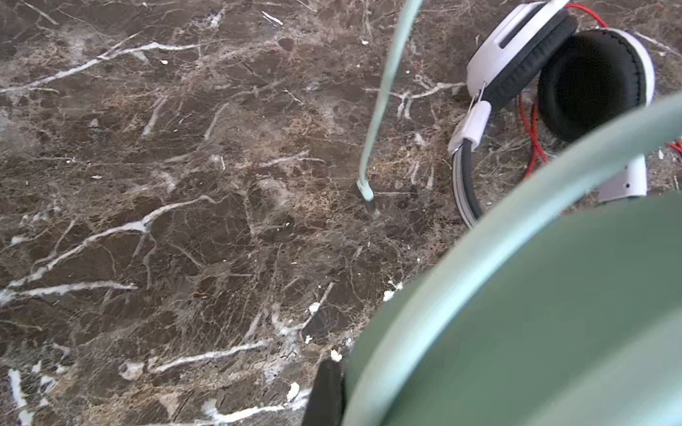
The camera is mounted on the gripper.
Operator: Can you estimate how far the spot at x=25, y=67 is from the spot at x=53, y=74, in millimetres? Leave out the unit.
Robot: 26
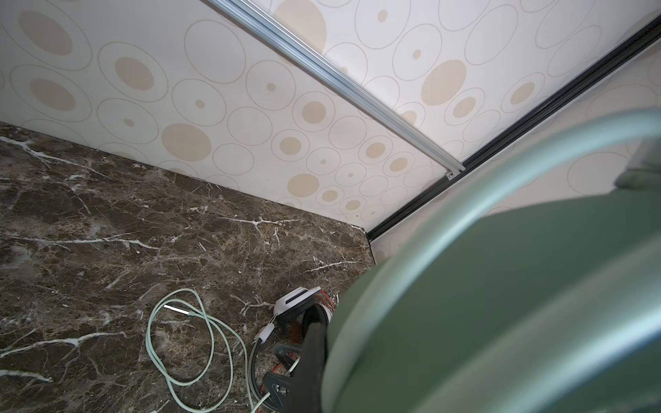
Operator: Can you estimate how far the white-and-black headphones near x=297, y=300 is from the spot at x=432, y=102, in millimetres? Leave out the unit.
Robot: 562
